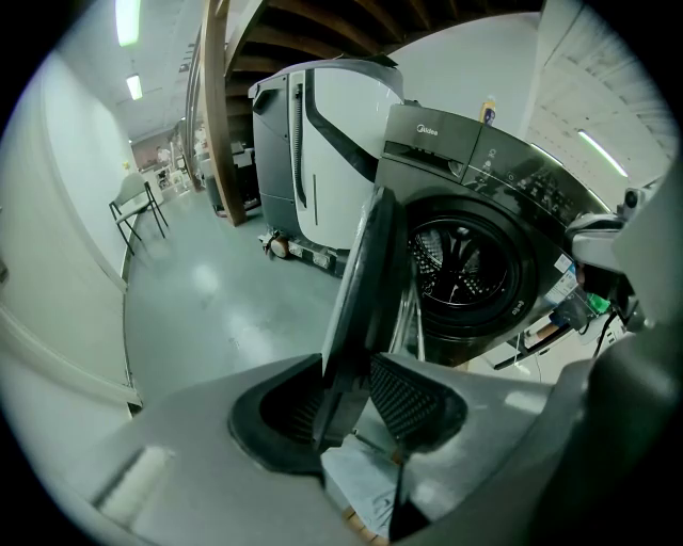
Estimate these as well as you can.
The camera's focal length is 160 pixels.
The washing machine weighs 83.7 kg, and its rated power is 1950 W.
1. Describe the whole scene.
A dark Midea washing machine stands with its round door open, and the gripper's black fingers are at the door's edge. Behind it are a large white and dark machine on wheels, wooden beams and the underside of a staircase. A folding chair stands by the white wall on the left, and bright ceiling lights reflect on the smooth floor.
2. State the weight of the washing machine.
The washing machine weighs 83.7 kg.
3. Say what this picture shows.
A gripper reaches toward the open door of a dark front-loading washing machine in a room with a shiny floor.
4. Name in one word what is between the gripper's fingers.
Door
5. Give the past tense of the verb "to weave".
Wove
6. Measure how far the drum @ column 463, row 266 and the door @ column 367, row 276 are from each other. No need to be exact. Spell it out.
eight hundred eighty millimetres
